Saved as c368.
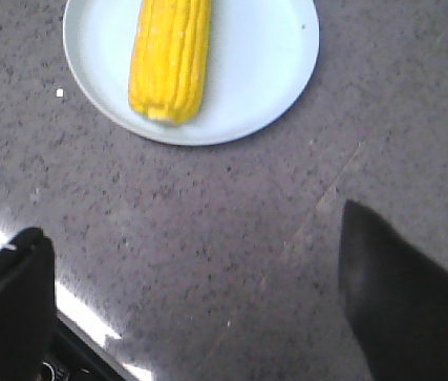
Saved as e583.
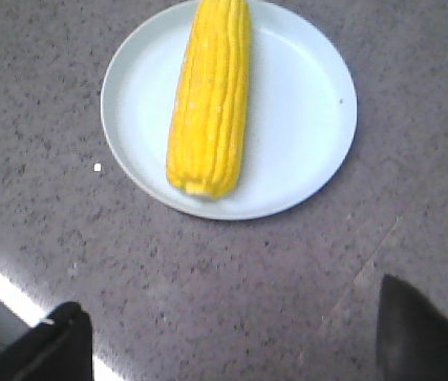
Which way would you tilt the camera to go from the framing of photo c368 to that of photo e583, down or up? Up
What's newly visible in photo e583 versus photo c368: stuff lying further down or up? Up
